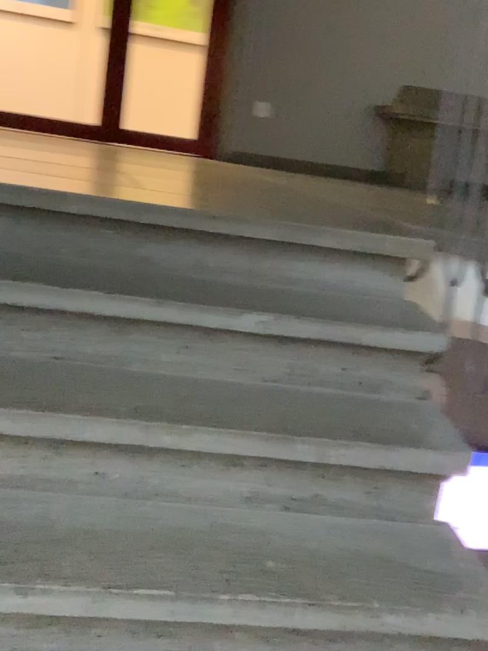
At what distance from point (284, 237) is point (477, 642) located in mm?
1125

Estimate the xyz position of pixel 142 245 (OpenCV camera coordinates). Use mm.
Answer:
(-232, -181, 2266)

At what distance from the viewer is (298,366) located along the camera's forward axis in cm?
205

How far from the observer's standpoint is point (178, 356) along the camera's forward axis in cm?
203

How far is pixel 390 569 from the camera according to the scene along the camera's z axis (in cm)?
165

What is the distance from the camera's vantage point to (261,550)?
65.1 inches

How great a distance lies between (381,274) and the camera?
2.31 m

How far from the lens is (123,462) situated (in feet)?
5.80

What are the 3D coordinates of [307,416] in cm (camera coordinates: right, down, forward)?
(12, 18, 189)

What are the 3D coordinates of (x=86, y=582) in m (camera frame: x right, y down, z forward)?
(-0.23, 0.39, 1.50)

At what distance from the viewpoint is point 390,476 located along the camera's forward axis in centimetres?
185

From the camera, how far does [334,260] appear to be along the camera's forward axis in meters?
2.33

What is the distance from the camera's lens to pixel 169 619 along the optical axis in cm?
151
